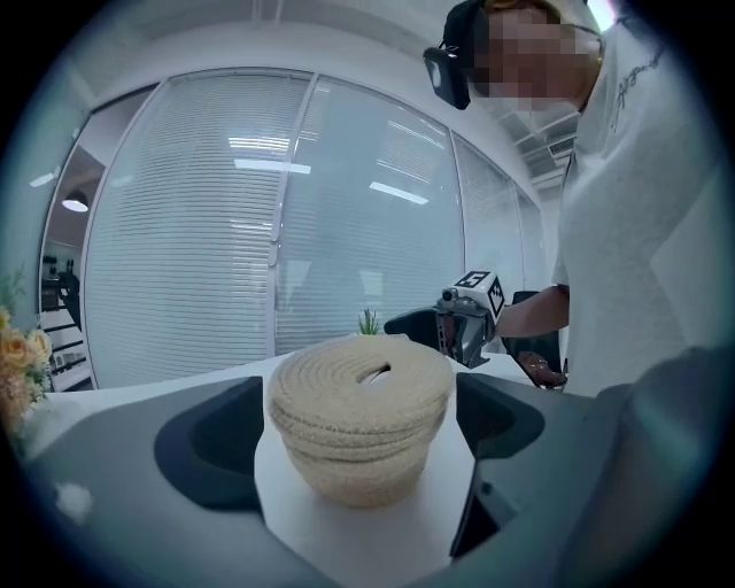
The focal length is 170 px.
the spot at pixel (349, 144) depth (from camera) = 73.2 centimetres.
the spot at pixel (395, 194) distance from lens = 83.4 centimetres.
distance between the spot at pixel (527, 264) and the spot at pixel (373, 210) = 189.5 centimetres.
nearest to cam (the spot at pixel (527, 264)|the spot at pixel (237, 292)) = The spot at pixel (237, 292).
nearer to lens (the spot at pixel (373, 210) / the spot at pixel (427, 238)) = The spot at pixel (373, 210).
